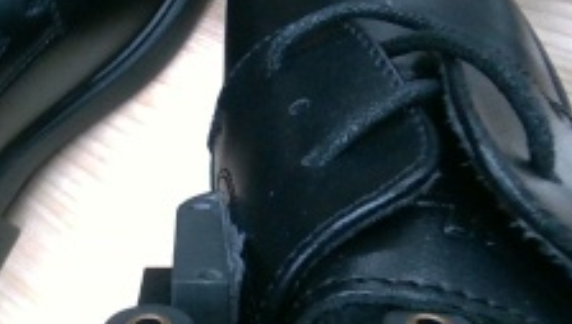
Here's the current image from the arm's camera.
Looking at point [126, 136] and point [563, 304], the one further back is point [126, 136].
Looking at point [116, 62] and point [570, 279], the one further back is point [116, 62].
Looking at point [118, 121] and point [287, 297], the one further back is point [118, 121].
The actual distance between point [453, 307] and point [287, 297] is close to 0.023 m.
Point [453, 307] sits 0.078 m from the camera.
Point [116, 62] lies at a distance from point [126, 136] of about 0.029 m.
